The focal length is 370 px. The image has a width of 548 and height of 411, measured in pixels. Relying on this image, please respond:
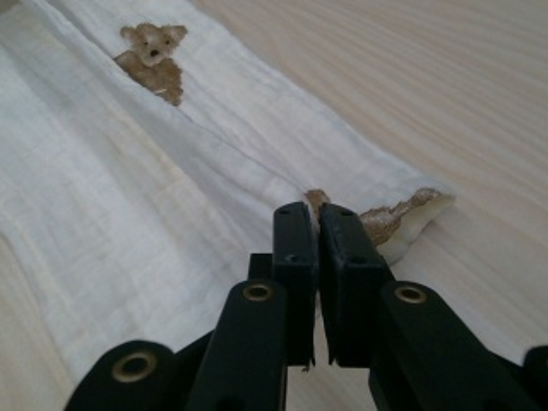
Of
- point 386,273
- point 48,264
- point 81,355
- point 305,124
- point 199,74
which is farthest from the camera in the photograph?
point 199,74

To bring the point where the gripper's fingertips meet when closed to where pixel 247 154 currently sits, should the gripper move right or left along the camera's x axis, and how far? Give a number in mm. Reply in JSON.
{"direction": "left", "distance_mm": 22}

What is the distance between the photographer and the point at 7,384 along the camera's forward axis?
0.142 metres

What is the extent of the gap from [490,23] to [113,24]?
238mm

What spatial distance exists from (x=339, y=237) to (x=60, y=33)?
9.87 inches

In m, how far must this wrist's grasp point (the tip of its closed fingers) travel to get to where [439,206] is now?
0.082

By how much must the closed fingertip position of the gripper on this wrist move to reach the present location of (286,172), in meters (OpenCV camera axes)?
(-0.003, -0.022, 0.067)

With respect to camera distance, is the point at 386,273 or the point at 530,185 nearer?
the point at 386,273

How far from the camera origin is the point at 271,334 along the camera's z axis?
0.195 feet

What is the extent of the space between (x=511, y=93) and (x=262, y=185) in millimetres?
143

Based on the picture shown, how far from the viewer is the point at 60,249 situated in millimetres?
169

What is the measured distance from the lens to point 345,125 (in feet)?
0.625

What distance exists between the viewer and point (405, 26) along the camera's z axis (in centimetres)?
22.6

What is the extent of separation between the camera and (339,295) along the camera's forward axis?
74 millimetres

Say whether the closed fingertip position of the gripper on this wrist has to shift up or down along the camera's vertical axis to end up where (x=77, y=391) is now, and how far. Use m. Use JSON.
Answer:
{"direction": "down", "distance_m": 0.019}

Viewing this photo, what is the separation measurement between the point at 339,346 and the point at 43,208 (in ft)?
0.542

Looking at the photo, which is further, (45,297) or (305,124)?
(305,124)

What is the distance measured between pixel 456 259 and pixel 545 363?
106mm

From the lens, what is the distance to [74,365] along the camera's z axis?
0.143 metres

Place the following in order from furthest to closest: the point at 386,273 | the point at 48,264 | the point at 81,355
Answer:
the point at 48,264
the point at 81,355
the point at 386,273

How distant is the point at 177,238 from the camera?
16.7 cm

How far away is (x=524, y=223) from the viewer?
6.29 inches

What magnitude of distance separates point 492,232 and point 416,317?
12.0 centimetres

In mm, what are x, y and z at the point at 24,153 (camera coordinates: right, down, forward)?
(-132, -28, 197)

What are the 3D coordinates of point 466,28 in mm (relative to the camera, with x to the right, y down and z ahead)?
(116, -107, 222)

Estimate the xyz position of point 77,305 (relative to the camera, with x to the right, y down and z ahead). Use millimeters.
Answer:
(-82, 42, 155)

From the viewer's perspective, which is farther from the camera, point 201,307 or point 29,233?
point 29,233
